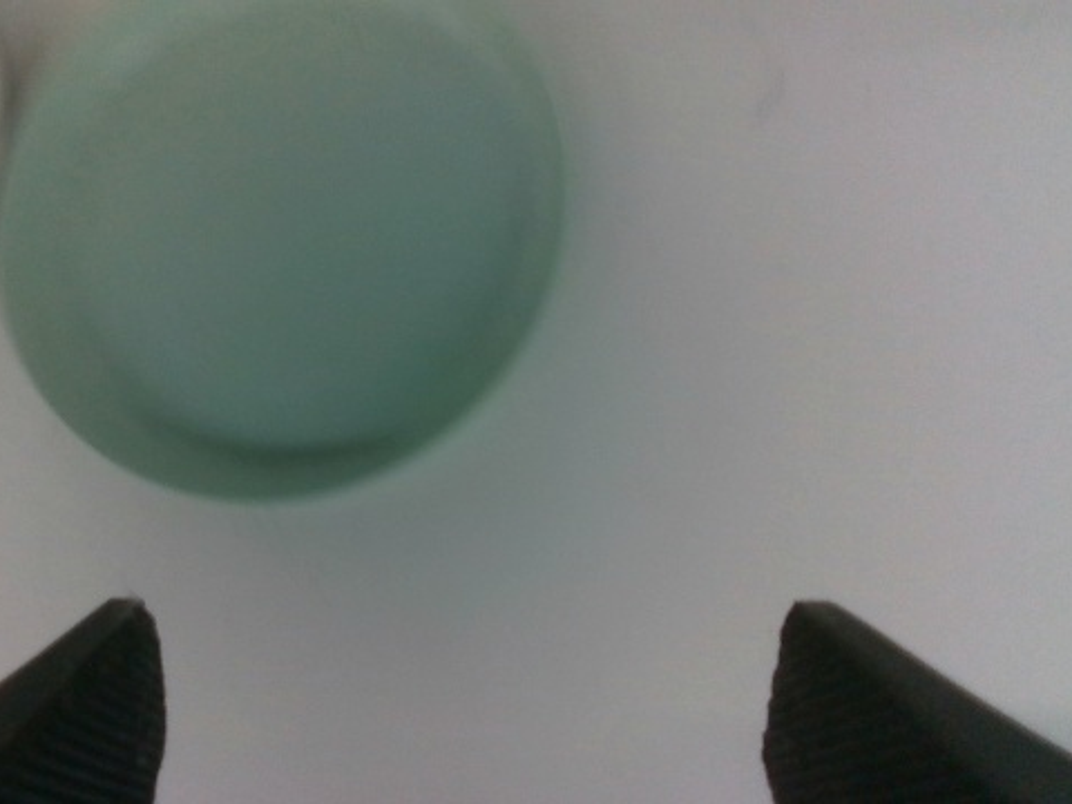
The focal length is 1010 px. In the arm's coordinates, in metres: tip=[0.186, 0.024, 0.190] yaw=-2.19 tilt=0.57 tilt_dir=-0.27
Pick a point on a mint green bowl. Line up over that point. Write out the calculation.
Mint green bowl: pixel (282, 222)
Spot straight below the gripper: (567, 631)
Gap right in the image ≈ -0.088 m
Gap up in the image ≈ 0.129 m
Image right, in the arm's axes = (cos(yaw), sin(yaw)) = (cos(-2.19), sin(-2.19)) = (-0.580, -0.814)
Image up, in the arm's axes = (-sin(yaw), cos(yaw)) = (0.814, -0.580)
Move = gap right × image right + gap up × image up = -0.088 × (-0.580, -0.814) + 0.129 × (0.814, -0.580) = (0.156, -0.003) m
Goal = tip + move = (0.186, 0.024) + (0.156, -0.003) = (0.342, 0.021) m
Length of the move = √(0.156² + (-0.003)²) = 0.156 m
Already lined up (within 0.02 m)? 0.156 ≥ 0.02, so no
